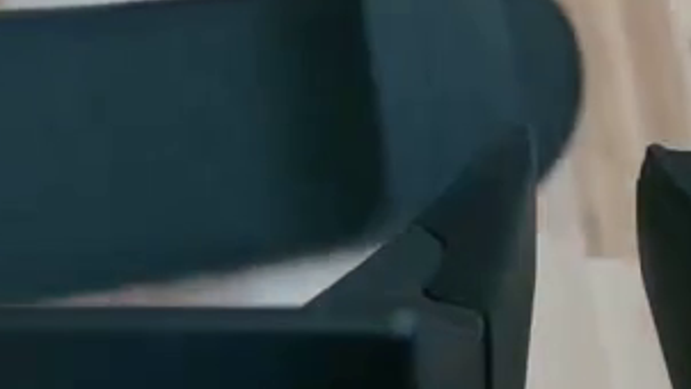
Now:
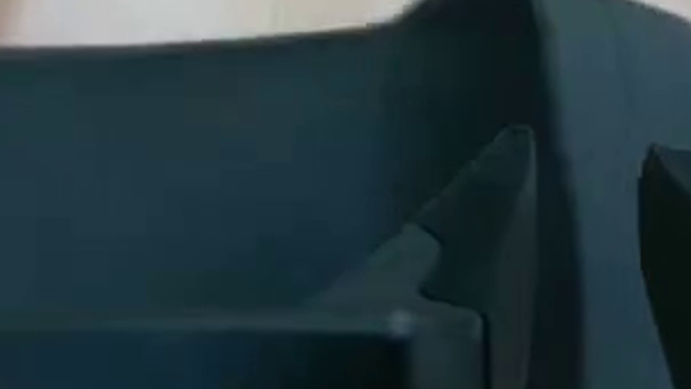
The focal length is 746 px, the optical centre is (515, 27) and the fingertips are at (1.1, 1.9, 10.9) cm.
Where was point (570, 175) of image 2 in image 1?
[380, 95]
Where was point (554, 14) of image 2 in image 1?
out of view
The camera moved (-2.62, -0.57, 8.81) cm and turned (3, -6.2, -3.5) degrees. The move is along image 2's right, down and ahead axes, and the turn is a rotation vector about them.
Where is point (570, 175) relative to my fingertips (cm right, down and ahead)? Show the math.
Same point in image 1: (380, 95)
Lens distortion: small
Without the rotation = (380, 95) rotated by (-3, 6.2, 3.5) degrees = (456, 128)
Disparity in x = 456 − 570 = -114 px
Pixels from centre = 456 − 515 = -59 px
Depth = (focal length × move right − pixels from centre × move ahead) / disparity = (746 × (-2.62) − (-59) × 8.81) / (-114) = (-1954.52 − (-519.79)) / (-114) = -1434.73 / (-114) = 12.6 cm
Right of the camera = (x − centre x) × depth / focal length = (570 − 515) × 12.6 / 746 = 0.9 cm
Down from the camera = (y − centre y) × depth / focal length = (175 − 27) × 12.6 / 746 = 2.5 cm
From the fingertips = (right, down, depth) − fingertips = (0.9, 2.5, 12.6) − (1.1, 1.9, 10.9) = (-0.2, 0.6, 1.7) cm
Between the fingers? maybe
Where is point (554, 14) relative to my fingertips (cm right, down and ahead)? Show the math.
Same point in image 1: out of view, so can't triangulate
Depth ≈ 13.7 cm
Right of the camera = (x − centre x) × depth / focal length = (554 − 515) × 13.7 / 746 = 0.7 cm
Down from the camera = (y − centre y) × depth / focal length = (14 − 27) × 13.7 / 746 = -0.2 cm
From the fingertips = (right, down, depth) − fingertips = (0.7, -0.2, 13.7) − (1.1, 1.9, 10.9) = (-0.4, -2.1, 2.8) cm
Between the fingers? no
